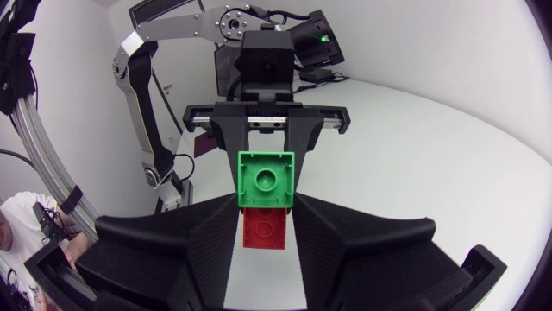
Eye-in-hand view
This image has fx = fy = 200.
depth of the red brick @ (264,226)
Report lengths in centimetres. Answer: The red brick @ (264,226) sits about 11.9 centimetres away.
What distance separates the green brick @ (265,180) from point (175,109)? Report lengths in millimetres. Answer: About 3000 millimetres, straight-line.
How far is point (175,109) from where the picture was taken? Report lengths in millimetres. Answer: 2704 millimetres from the camera.
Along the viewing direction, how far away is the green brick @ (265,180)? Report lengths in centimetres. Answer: Close to 11.6 centimetres.
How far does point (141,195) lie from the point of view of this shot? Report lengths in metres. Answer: 1.611 metres, roughly.
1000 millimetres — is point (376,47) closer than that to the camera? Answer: Yes
